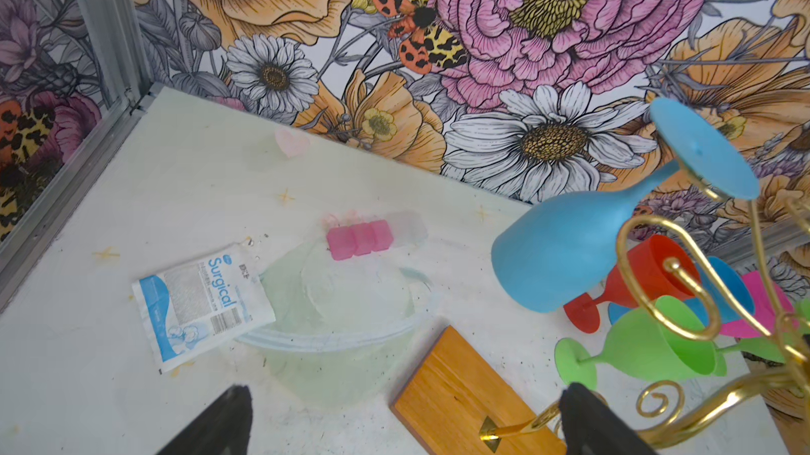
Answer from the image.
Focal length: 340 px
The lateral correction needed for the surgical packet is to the left.
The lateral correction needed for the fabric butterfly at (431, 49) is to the right.
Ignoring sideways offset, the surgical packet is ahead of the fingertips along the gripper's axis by twenty-two centimetres.
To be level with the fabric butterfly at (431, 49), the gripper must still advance forty-four centimetres.
